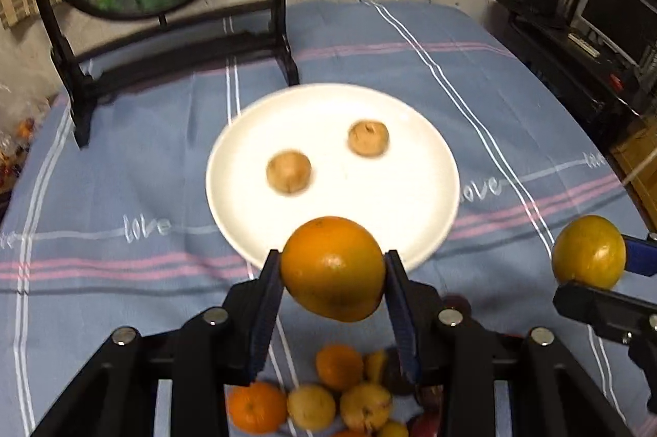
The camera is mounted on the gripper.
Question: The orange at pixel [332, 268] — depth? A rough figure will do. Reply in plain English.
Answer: Close to 10 cm.

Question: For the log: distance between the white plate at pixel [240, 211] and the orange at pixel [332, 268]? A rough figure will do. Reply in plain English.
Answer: It's about 21 cm.

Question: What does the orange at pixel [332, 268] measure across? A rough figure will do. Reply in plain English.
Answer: Somewhere near 4 cm.

